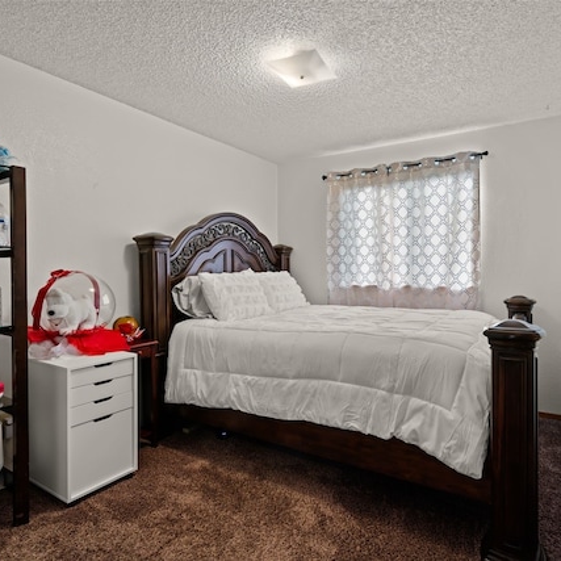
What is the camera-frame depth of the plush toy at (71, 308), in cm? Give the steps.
Opposite edges: (44, 314), (97, 314)
Real span parallel to the image plane ≈ 29.4 cm
Span in the image = 97 − 44 = 53 px
Focal length ≈ 390 px
Depth = focal length × real span / span in the image = 390 × 29.4 / 53 = 216.3 cm
